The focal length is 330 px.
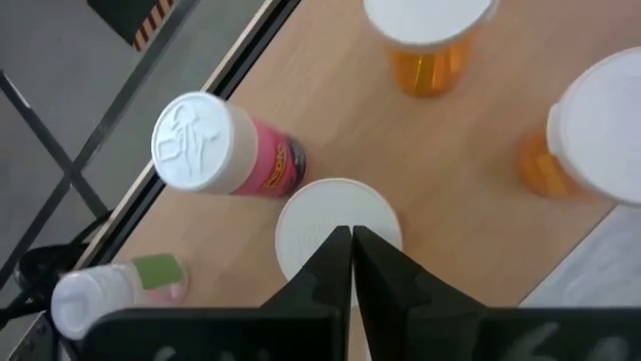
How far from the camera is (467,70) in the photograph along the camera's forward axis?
186mm

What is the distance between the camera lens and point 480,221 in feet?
0.582

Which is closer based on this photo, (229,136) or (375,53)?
(229,136)

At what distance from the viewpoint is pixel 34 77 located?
150.2cm

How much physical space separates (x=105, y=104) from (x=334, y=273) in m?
1.618

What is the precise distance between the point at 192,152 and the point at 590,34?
20.6 centimetres

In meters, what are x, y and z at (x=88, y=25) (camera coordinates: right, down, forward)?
(-1.043, -0.701, 1.425)

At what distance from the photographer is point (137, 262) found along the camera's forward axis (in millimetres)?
182

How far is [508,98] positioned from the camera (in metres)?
0.178

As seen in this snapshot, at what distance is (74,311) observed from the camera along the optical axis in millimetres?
152

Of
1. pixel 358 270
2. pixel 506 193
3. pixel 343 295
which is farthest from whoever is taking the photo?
pixel 506 193

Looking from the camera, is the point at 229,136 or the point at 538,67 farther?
the point at 538,67

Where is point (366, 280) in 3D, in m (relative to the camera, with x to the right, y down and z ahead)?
(0.011, 0.025, 0.085)

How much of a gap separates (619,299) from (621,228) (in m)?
0.042

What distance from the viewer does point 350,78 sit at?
203 mm

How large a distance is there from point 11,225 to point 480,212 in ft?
6.580

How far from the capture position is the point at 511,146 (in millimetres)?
176

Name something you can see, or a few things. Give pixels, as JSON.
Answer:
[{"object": "white-capped bottle", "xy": [336, 223]}]
